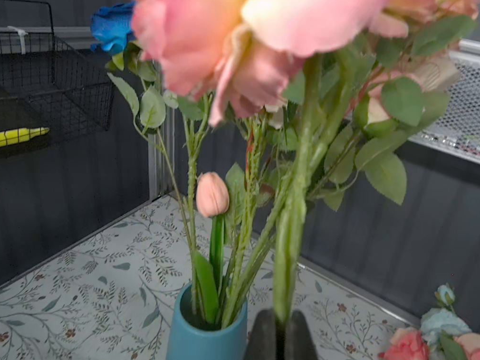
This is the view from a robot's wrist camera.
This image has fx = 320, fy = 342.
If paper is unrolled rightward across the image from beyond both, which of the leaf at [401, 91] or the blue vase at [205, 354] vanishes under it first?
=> The blue vase.
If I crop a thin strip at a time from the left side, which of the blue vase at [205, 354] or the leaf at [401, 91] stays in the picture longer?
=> The leaf.
